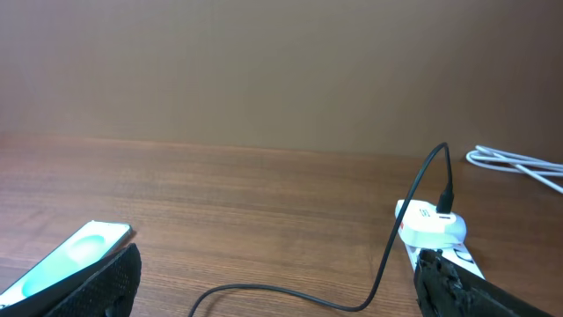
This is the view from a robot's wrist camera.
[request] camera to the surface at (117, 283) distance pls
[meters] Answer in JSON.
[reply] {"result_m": 0.081}
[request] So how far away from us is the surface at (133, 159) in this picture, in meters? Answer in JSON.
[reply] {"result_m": 0.591}
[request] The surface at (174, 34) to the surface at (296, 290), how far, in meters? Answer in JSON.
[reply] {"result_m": 0.525}
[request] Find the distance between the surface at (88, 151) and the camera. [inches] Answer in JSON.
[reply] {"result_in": 24.8}
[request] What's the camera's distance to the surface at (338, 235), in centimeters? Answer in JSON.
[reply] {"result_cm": 38.7}
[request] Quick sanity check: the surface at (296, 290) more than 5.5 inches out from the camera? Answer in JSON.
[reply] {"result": true}
